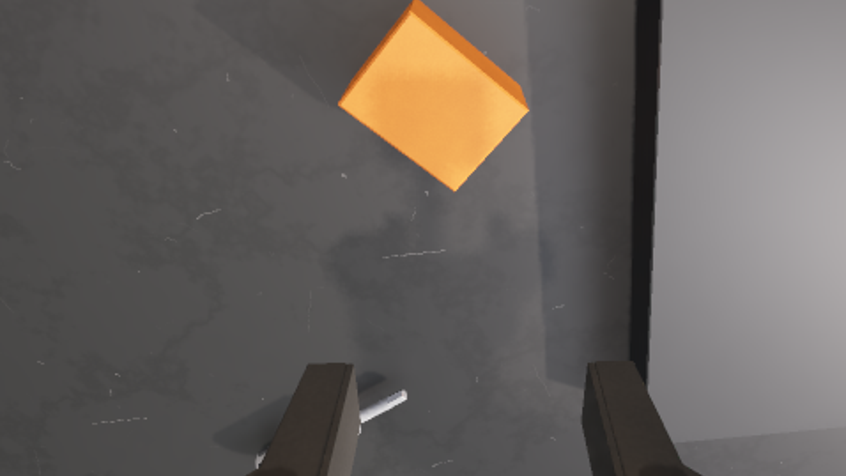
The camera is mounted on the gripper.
**How far to the side of the end effector does the box at (786,170) lie in cm? Round it. Tell me briefly.**
Maybe 14 cm to the right.

**How far to the side of the end effector does point (112,299) lie in cm? Round it. Tell me briefly.**
Maybe 19 cm to the left.

**How far in the gripper's pointing direction does the box at (786,170) lie beyond the fingertips in cm? Round it. Tell me briefly.**
Roughly 17 cm.

**How far past the fingertips, in the pointing direction, is the block at (434,96) in cm? Round it. Tell me briefly.**
Around 16 cm to go.

**Is the gripper going to be short of point (112,299) even after moving 36 cm in the direction it points? Return a boolean.**
False

**Should the TCP slide left or right to align with the block at (434,96)? Tell me briefly.**
Easy: left.

